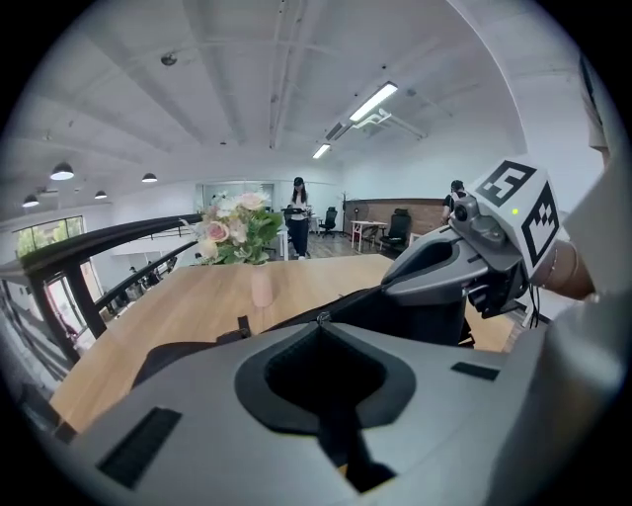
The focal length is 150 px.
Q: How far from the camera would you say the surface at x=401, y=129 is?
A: Roughly 253.1 centimeters
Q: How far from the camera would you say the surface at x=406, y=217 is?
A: Roughly 307.1 centimeters
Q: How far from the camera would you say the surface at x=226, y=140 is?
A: Roughly 399.1 centimeters
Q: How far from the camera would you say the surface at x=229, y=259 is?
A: Roughly 30.5 centimeters
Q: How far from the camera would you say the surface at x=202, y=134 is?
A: Roughly 333.0 centimeters
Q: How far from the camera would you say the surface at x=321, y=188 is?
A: Roughly 545.4 centimeters
